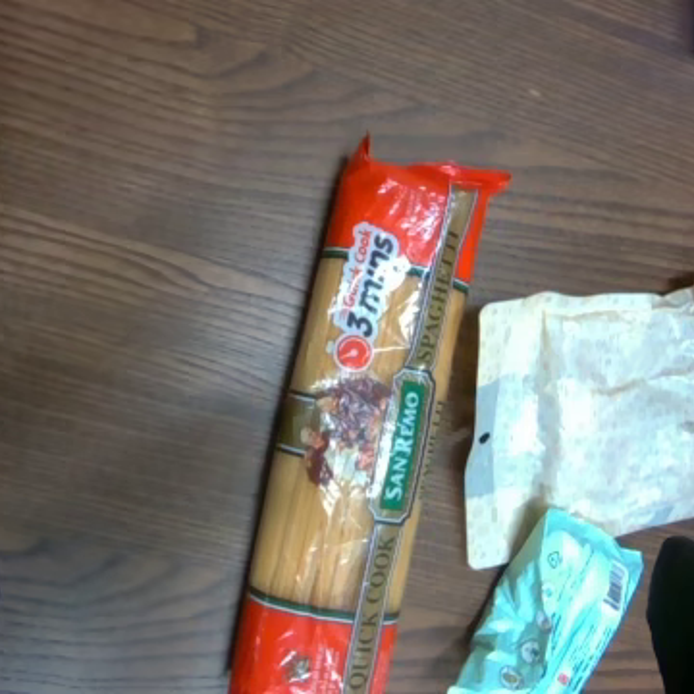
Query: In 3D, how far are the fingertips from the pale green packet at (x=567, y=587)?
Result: The gap is 0.301 m.
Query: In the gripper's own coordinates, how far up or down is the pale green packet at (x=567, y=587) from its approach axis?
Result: Move the gripper 0.197 m down.
